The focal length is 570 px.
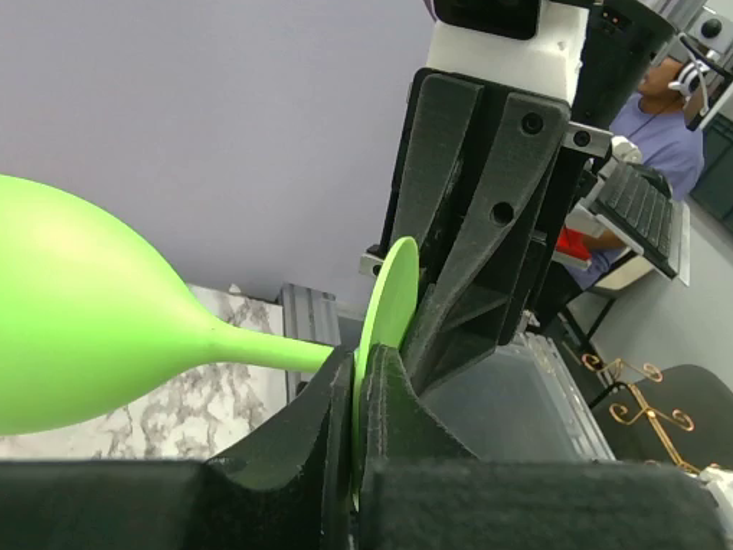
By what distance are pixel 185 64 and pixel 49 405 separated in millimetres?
611

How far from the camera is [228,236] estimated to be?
0.84 meters

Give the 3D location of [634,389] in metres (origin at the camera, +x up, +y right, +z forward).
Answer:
(-0.278, 0.650, 1.331)

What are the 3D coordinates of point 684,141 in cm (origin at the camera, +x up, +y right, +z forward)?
(33.6, 80.3, 138.9)

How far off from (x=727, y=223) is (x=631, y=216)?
1983 millimetres

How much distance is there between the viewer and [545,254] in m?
0.23

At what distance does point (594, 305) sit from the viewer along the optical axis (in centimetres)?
288.7

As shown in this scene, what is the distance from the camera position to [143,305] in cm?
15.9

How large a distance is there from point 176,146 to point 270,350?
64.3 centimetres

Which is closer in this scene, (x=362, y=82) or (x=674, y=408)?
(x=362, y=82)

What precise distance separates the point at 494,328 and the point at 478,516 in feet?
0.66

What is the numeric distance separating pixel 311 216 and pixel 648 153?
1.00 m

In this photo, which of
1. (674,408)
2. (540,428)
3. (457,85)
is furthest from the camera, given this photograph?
(674,408)

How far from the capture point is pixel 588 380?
139.1 centimetres

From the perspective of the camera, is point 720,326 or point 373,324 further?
point 720,326

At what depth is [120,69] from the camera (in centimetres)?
67.2

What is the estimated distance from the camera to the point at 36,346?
145 mm

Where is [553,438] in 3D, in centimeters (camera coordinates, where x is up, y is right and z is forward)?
(-27.2, 31.2, 92.0)

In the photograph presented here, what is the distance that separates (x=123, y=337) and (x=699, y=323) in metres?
2.70

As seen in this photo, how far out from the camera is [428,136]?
0.20m

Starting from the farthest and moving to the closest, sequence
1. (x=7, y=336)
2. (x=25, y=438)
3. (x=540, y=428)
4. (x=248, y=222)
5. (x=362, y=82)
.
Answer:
(x=540, y=428)
(x=248, y=222)
(x=362, y=82)
(x=25, y=438)
(x=7, y=336)

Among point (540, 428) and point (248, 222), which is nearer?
point (248, 222)

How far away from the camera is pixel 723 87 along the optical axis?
568 millimetres
